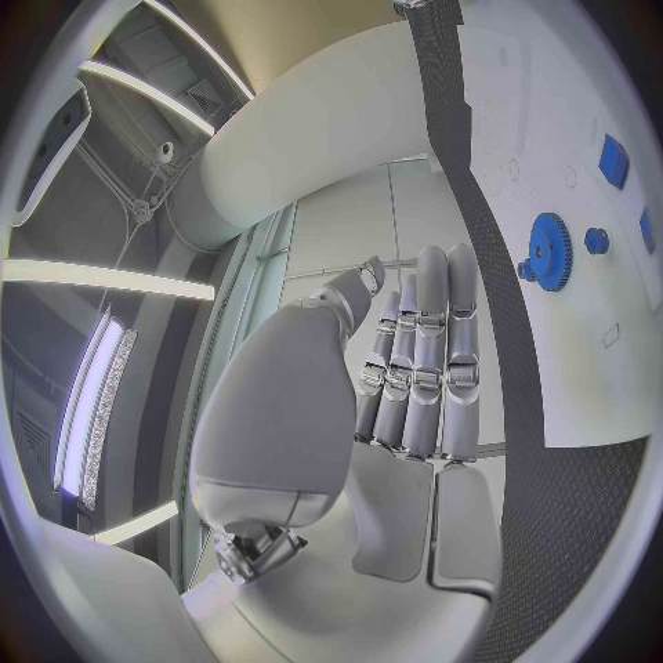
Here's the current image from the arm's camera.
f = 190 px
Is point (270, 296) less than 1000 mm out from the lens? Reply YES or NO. NO.
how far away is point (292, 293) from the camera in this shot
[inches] 54.6 in.
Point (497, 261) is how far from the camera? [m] 0.221 m.
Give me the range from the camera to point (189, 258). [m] 1.642 m.
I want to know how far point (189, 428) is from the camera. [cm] 114.4 cm.
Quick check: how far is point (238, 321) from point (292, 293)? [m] 0.891 m.
